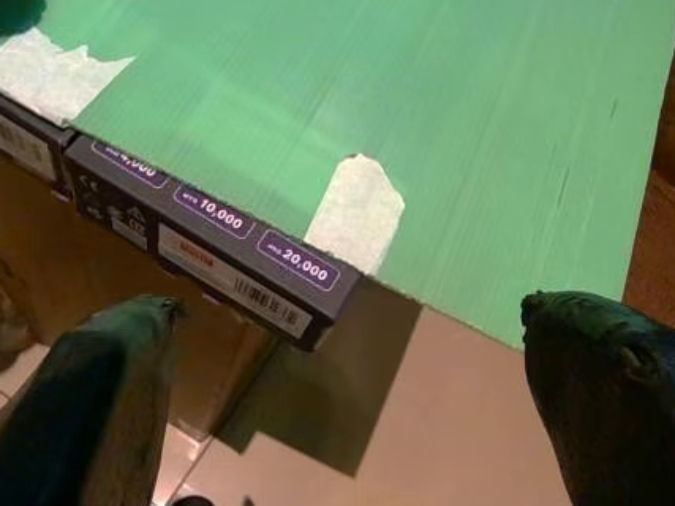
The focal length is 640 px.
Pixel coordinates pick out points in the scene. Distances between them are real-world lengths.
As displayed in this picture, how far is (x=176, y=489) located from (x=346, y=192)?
555 millimetres

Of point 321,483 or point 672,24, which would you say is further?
point 321,483

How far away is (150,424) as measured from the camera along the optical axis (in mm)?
86

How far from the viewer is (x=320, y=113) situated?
288mm

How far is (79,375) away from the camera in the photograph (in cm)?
6.7

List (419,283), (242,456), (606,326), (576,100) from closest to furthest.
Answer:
(606,326)
(419,283)
(576,100)
(242,456)

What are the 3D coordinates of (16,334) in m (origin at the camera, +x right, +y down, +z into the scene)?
(-0.357, 0.090, 0.687)

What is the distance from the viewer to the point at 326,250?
0.255 metres

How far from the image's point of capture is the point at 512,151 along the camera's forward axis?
30.3cm

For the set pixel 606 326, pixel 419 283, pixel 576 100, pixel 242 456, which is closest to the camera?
pixel 606 326

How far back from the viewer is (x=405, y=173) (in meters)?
0.284

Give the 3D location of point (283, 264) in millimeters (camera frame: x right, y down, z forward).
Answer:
(-21, 4, 245)

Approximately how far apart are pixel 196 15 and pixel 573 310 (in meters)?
0.260

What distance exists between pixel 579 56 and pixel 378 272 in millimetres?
182

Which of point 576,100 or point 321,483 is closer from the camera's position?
point 576,100

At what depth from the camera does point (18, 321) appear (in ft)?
2.178

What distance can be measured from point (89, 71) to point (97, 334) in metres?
0.225

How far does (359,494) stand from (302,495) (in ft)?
0.221

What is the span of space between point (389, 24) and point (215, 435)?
1.819 ft

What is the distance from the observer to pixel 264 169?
0.269 m

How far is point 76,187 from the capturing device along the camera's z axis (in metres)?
0.266

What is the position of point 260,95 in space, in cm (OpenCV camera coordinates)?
(-3.5, -7.1, 28.5)

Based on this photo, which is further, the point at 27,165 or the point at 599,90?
the point at 599,90
